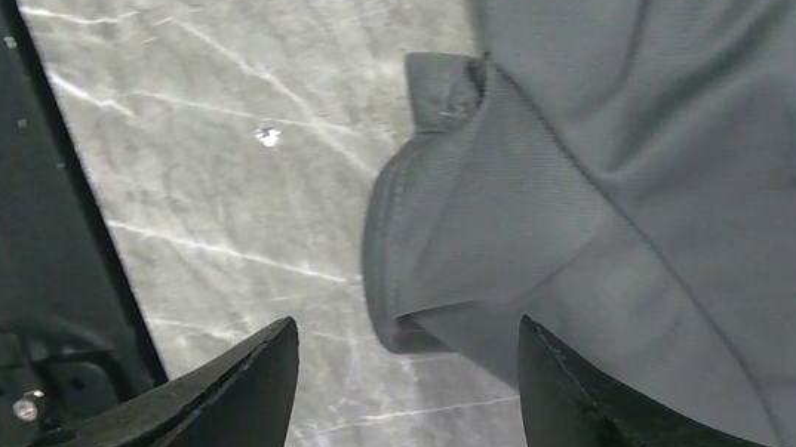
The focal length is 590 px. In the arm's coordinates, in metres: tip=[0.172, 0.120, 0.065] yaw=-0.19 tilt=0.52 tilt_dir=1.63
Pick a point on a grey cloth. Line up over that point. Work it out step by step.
Grey cloth: pixel (652, 178)
Spot straight below the gripper: (426, 274)
Gap right in the picture ≈ 0.069 m
Gap up in the picture ≈ 0.029 m
Picture right, in the arm's axes = (cos(yaw), sin(yaw)) = (cos(-0.19), sin(-0.19)) = (0.982, -0.189)
Picture up, in the arm's axes = (-sin(yaw), cos(yaw)) = (0.189, 0.982)
Move = gap right × picture right + gap up × picture up = 0.069 × (0.982, -0.189) + 0.029 × (0.189, 0.982) = (0.073, 0.015) m
Goal = tip + move = (0.172, 0.120) + (0.073, 0.015) = (0.245, 0.135) m
Length of the move = √(0.073² + 0.015²) = 0.075 m
Lined up before the move (within 0.02 m)? 0.075 ≥ 0.02, so no
